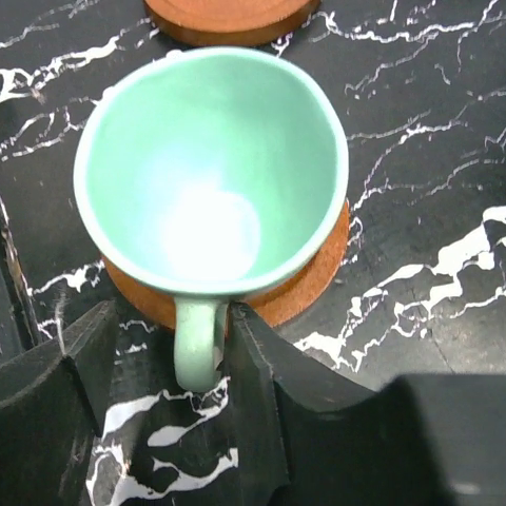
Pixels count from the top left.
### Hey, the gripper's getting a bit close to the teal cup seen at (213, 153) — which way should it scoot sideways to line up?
Right.

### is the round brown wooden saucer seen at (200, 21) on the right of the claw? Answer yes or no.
Yes.

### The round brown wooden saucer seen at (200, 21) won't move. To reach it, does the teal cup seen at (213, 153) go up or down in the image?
Up.

